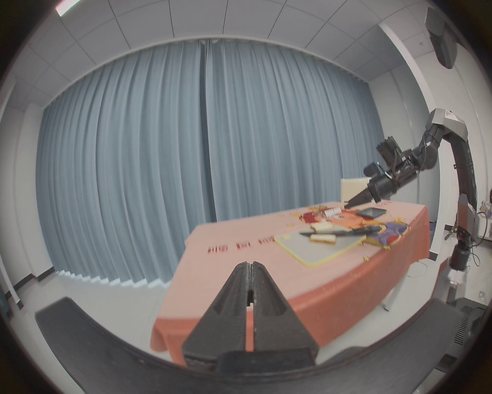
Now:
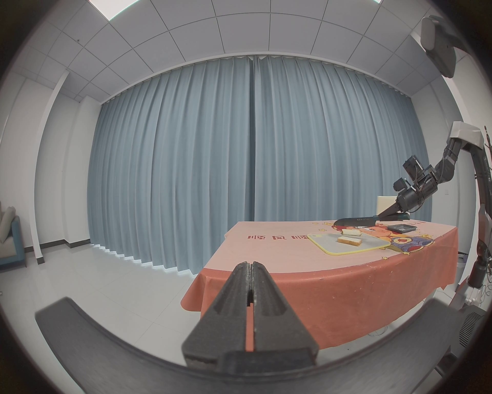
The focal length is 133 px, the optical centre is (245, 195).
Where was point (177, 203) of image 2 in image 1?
[130, 212]
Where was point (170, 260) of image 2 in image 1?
[136, 274]
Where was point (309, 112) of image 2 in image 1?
[264, 98]
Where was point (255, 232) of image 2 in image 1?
[216, 240]
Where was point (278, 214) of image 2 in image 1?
[240, 206]
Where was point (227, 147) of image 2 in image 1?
[177, 141]
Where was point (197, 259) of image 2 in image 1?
[165, 267]
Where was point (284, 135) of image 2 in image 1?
[239, 123]
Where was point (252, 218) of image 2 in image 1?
[213, 216]
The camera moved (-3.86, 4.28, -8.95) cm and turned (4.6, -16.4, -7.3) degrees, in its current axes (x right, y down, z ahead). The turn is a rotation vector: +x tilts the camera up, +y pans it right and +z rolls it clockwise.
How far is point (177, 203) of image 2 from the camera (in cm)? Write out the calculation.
In image 1: (130, 212)
Lens distortion: too large to triangulate
Estimated depth ≈ 134.2 cm
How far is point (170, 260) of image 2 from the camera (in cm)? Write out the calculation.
In image 1: (136, 274)
Lens distortion: too large to triangulate
Estimated depth ≈ 136.8 cm
